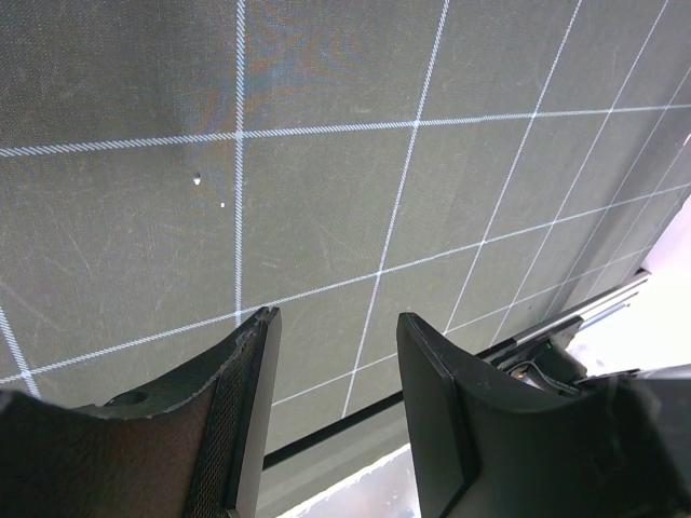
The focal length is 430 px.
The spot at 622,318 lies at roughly 80.3 cm from the camera.
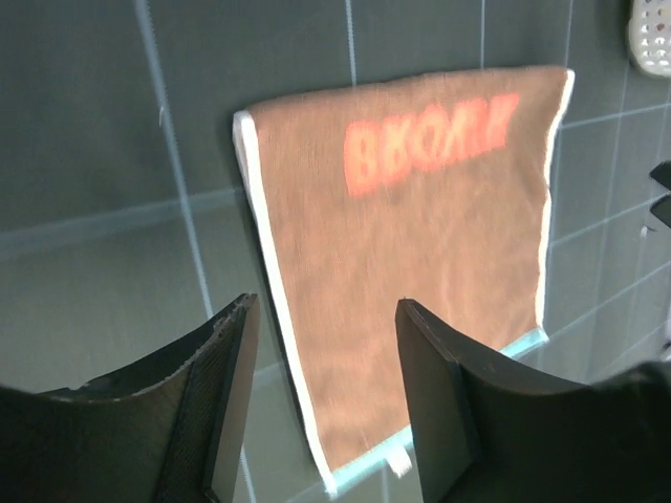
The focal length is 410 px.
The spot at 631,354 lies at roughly 57.3 cm from the camera.
